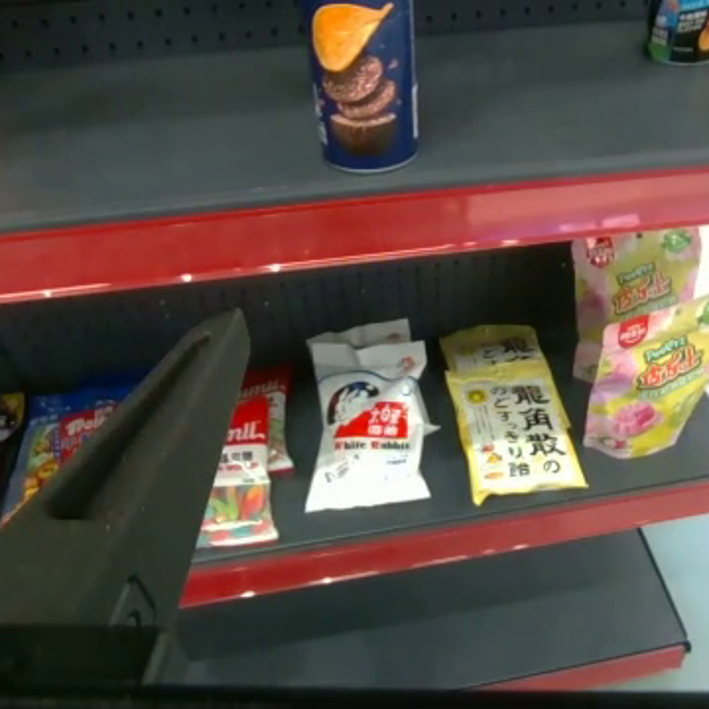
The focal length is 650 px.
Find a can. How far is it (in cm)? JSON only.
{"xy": [361, 30], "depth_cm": 35.6}
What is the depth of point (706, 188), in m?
0.430
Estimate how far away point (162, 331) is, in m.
0.841
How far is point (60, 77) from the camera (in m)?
0.579
